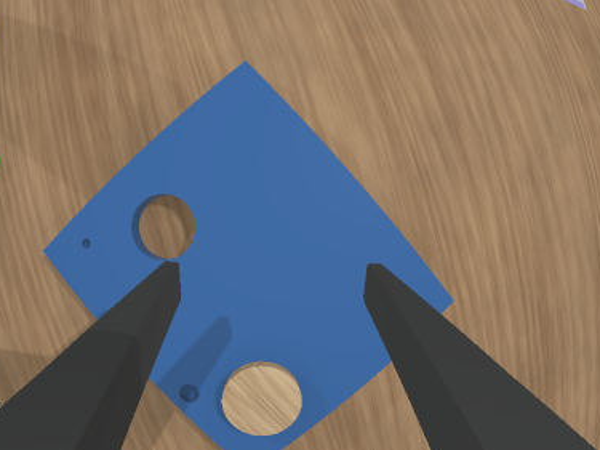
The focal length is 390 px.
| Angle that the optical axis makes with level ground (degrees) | 84 deg |
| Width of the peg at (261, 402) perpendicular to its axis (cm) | 4 cm |
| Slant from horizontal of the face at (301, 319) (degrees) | 0 deg |
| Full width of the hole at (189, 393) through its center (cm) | 1 cm |
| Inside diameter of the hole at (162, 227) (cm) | 4 cm |
